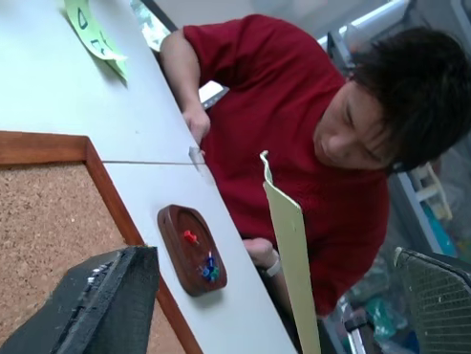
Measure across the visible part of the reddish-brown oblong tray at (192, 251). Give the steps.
True span ≈ 9.4 cm
Opposite edges: (174, 205), (209, 292)
Span in the image = √((209 − 174)² + (292 − 205)²) = 94 px
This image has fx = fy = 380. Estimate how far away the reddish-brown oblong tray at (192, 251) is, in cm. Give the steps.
Depth = focal length × true span / span in the image = 380 × 9.4 / 94 = 38.0 cm
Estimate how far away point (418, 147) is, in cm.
57.4
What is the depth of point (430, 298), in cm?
8.7
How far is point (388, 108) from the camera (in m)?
0.557
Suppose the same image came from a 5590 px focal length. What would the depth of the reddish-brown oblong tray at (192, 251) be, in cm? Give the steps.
Depth = focal length × true span / span in the image = 5590 × 9.4 / 94 = 559.0 cm
